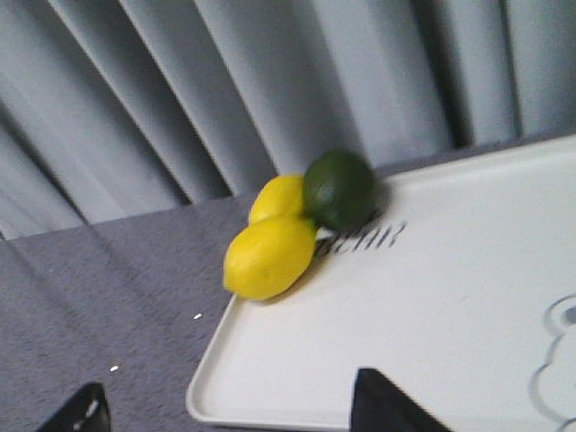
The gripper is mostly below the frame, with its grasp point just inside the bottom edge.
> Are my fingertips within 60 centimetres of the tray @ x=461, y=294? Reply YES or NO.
YES
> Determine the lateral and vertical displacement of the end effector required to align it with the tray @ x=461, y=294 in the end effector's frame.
right by 16.3 centimetres, down by 9.1 centimetres
